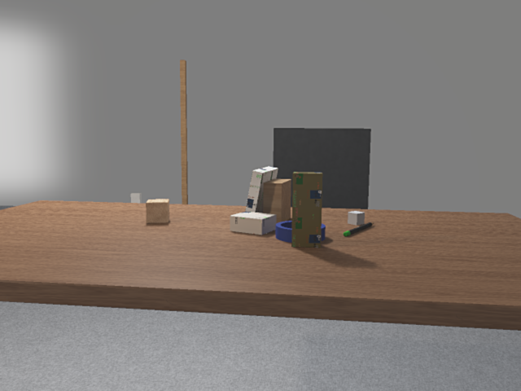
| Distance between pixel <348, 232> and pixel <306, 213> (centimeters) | 13.7 |
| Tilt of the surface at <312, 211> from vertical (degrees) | 0 |
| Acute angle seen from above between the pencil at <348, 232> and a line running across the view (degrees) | 55 |
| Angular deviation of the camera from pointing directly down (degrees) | 82 |
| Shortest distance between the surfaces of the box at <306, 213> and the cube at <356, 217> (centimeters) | 21.2 |
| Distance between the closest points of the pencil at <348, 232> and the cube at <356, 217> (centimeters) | 2.1 |
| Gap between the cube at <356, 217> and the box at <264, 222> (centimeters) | 17.7 |
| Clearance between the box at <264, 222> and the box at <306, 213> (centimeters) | 9.0 |
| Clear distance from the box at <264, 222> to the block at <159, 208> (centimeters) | 16.1 |
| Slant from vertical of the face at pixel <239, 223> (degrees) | 0 |
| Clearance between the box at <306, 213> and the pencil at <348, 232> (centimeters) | 8.8 |
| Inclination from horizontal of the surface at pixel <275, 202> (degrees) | 90 |
